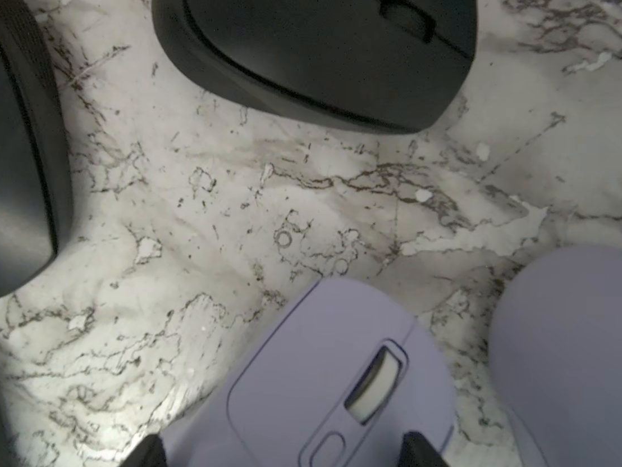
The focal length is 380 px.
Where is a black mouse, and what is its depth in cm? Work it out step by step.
Position in the image: (316, 18)
Edges: (154, 25), (476, 25)
Size in pixels = 476 - 154 = 322 px
Real size ≈ 8.9 cm
Depth = focal length * real size / size in pixels = 380 * 8.9 / 322 = 10.5 cm
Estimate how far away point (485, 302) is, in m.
0.120
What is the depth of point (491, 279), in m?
0.120
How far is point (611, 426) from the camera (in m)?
0.096
